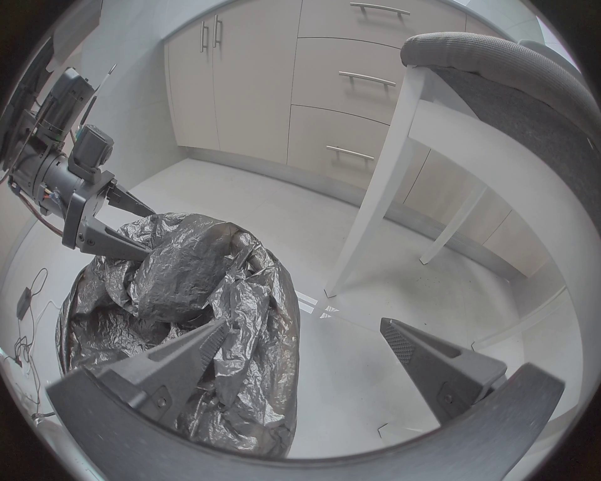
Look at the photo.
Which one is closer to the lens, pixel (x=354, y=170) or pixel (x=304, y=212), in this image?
pixel (x=354, y=170)
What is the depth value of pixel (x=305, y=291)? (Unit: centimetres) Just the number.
38.3
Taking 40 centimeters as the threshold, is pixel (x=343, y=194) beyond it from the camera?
yes
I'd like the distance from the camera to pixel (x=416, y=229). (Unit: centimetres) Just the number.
58.4
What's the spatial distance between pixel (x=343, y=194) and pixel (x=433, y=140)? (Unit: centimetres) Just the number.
56.7
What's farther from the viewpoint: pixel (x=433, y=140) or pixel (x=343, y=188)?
pixel (x=343, y=188)
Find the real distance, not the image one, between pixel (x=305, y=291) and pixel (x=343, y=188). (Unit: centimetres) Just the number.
44.5
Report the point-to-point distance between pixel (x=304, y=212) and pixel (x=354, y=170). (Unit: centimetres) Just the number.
22.9
